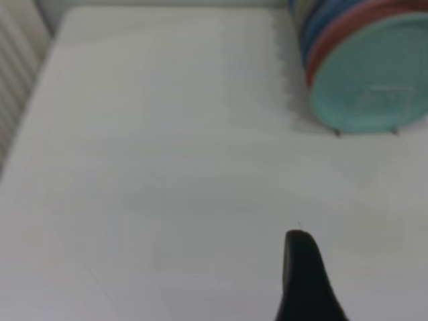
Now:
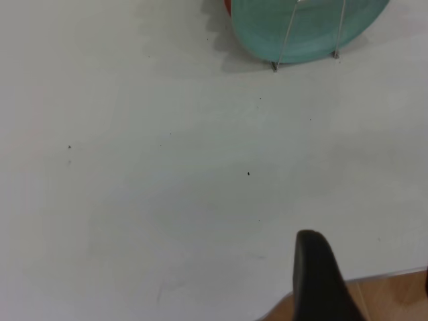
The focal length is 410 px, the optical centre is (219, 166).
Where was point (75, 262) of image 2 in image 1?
[146, 273]
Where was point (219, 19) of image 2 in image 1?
[295, 82]
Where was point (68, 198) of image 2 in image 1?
[147, 217]
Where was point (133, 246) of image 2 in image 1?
[194, 269]
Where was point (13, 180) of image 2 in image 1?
[105, 194]
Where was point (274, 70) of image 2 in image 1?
[337, 135]
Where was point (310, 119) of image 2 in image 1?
[363, 187]
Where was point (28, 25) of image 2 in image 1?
[134, 62]
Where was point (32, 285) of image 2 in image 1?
[109, 285]
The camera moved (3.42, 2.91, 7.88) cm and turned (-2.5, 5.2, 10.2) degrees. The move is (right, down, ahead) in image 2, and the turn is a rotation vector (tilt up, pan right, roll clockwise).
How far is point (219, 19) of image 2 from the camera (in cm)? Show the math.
In image 1: (295, 82)
Lens distortion: small
Corrected for the turn = (295, 82) rotated by (2.5, -5.2, -10.2) degrees = (240, 55)
Parallax in y = 55 - 19 = 36 px
Pixels from centre = 55 - 166 = -111 px
Depth = (focal length * move down - pixels from centre * move ahead) / parallax = (410 * 2.91 - (-111) * 7.88) / 36 = (1193.1 - (-874.68)) / 36 = 2067.78 / 36 = 57.4 cm
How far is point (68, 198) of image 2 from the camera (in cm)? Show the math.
In image 1: (147, 217)
Lens distortion: small
Corrected for the turn = (147, 217) rotated by (2.5, -5.2, -10.2) degrees = (117, 215)
Parallax in x = 117 - 68 = 49 px
Pixels from centre = 117 - 219 = -102 px
Depth = (focal length * move right - pixels from centre * move ahead) / parallax = (410 * 3.42 - (-102) * 7.88) / 49 = (1402.2 - (-803.76)) / 49 = 2205.96 / 49 = 45.0 cm
